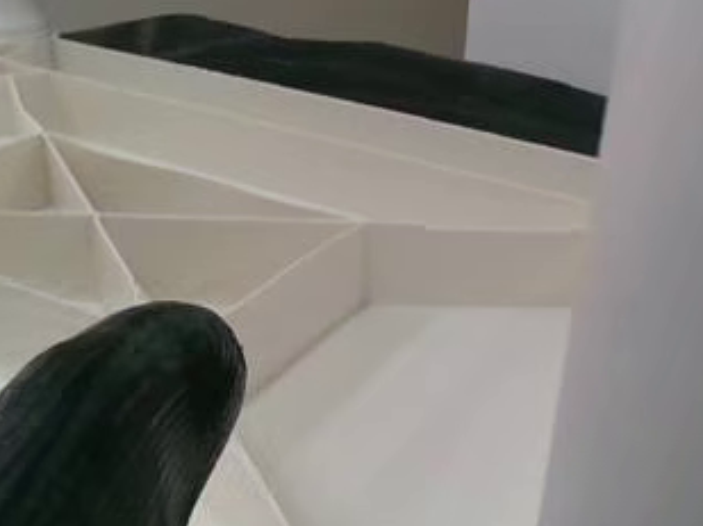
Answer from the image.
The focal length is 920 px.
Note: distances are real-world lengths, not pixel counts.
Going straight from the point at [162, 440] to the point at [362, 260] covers 23 cm.
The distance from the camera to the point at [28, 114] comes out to 46 cm.
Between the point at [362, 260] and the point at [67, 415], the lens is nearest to the point at [67, 415].
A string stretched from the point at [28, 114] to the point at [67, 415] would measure 41 cm.
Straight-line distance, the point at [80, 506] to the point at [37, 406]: 1 cm.
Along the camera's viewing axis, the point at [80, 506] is 7 cm out.
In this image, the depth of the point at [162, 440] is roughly 8 cm.
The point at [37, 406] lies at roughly 7 cm from the camera.
